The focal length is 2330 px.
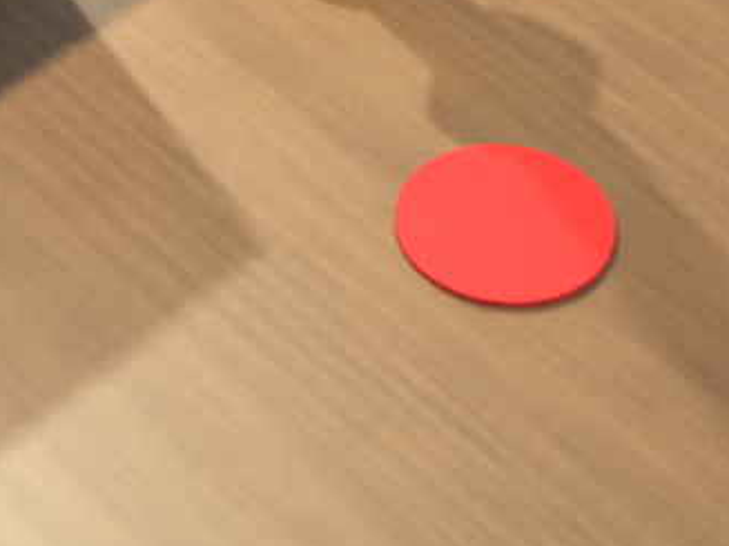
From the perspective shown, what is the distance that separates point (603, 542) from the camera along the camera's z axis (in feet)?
2.788

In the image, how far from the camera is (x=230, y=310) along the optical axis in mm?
918

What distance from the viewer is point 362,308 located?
923 mm

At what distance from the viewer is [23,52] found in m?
1.016

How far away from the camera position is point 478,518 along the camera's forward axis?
85.4cm

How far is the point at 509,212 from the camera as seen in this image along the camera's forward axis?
0.959 meters
